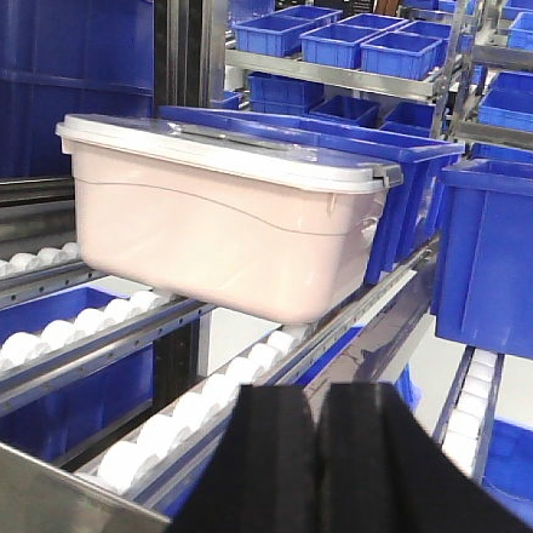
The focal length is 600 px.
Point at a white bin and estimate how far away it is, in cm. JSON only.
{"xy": [236, 221], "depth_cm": 52.8}
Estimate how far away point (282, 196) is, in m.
0.504
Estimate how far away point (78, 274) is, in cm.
65.1
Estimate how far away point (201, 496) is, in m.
0.080
